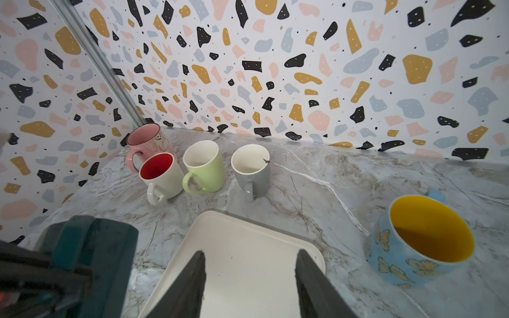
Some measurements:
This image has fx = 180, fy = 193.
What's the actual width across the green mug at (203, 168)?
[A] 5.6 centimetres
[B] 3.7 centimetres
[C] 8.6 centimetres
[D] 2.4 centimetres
[C]
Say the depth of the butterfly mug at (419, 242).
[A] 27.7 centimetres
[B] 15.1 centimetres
[A]
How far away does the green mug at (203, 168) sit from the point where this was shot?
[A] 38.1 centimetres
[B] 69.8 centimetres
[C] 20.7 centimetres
[A]
